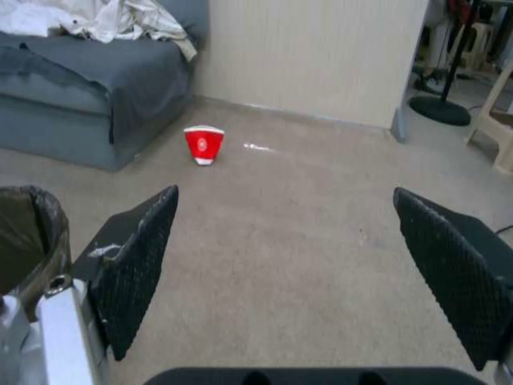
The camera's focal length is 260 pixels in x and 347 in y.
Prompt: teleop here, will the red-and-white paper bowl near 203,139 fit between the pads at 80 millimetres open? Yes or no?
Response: No.

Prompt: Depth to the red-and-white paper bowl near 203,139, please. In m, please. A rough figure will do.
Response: About 1.00 metres.

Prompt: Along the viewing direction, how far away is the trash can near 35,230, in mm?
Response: About 409 millimetres.

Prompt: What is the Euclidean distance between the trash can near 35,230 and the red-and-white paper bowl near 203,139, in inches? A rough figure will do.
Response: About 25 inches.

